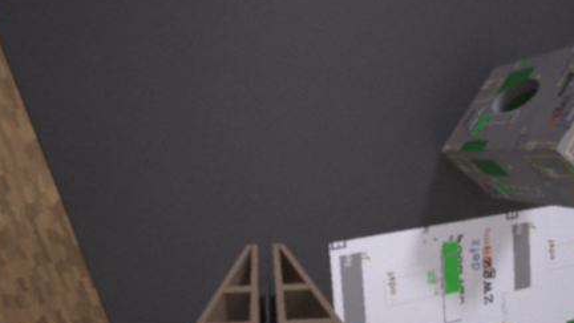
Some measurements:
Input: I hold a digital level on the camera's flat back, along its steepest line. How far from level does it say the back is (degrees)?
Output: 17 deg.
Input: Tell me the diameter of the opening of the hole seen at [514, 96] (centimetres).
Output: 2.9 cm.
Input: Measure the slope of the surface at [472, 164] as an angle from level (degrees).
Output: 90 deg.
